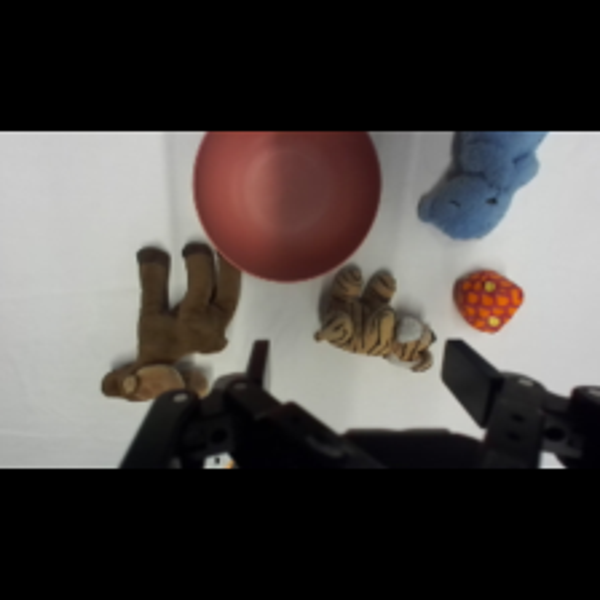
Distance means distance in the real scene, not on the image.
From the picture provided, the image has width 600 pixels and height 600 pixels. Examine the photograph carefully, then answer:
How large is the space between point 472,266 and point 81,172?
46.0 centimetres

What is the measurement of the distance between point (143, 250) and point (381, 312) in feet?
0.911

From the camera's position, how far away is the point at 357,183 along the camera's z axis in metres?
0.332

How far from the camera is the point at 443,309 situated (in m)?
0.410

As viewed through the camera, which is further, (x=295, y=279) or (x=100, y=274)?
(x=100, y=274)

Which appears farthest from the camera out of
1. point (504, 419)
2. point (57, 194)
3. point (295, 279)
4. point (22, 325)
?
point (22, 325)

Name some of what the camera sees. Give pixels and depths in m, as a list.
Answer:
- pink bowl (287, 202): 0.364 m
- white table (68, 242): 0.380 m

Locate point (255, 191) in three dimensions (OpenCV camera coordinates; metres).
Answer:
(-0.050, -0.125, 0.360)

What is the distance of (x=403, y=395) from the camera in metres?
0.453

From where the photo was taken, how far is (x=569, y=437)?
0.334 feet

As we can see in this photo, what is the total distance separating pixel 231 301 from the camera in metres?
0.373

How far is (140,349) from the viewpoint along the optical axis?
37.9 cm

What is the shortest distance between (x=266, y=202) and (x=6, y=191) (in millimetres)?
290

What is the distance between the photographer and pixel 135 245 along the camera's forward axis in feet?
1.252

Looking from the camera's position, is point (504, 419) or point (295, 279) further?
point (295, 279)

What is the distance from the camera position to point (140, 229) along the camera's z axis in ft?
1.231

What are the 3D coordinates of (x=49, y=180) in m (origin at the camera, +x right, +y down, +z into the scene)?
(-0.278, -0.137, 0.358)

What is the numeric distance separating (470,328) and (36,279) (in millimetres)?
546
